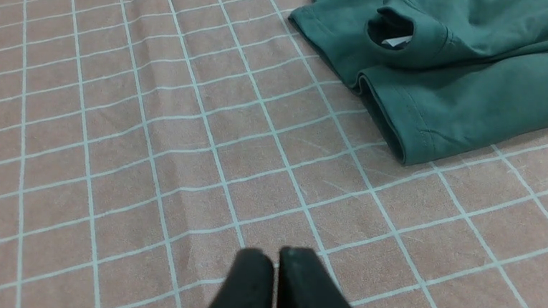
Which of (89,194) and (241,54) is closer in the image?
(89,194)

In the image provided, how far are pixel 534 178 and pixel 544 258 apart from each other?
0.064 metres

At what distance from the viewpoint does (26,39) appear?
0.613 m

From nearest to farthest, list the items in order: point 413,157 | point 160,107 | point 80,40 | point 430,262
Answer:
point 430,262
point 413,157
point 160,107
point 80,40

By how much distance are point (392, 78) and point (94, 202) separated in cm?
23.3

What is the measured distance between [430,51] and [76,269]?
282 mm

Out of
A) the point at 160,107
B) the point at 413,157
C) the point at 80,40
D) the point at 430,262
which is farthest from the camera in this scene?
the point at 80,40

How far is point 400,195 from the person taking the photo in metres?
0.437

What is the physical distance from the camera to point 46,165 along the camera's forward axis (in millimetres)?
485

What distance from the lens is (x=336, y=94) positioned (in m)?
0.515

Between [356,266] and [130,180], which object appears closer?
[356,266]

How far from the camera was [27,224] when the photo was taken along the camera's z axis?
44.5 cm

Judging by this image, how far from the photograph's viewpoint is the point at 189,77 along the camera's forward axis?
0.548 metres

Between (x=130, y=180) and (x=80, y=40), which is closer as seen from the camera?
(x=130, y=180)

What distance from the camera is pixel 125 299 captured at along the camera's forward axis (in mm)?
397

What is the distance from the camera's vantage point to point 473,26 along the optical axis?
0.510 m

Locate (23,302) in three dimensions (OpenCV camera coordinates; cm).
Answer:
(-15.4, 9.2, 40.1)

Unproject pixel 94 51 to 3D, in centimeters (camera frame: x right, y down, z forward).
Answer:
(-16.5, -9.5, 59.0)

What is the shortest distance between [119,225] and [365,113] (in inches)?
7.93

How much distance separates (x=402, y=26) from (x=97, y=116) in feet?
0.824

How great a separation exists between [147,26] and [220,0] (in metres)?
0.078

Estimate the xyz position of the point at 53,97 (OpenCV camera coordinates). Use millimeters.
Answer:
(-187, -48, 544)

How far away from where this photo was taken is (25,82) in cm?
56.2
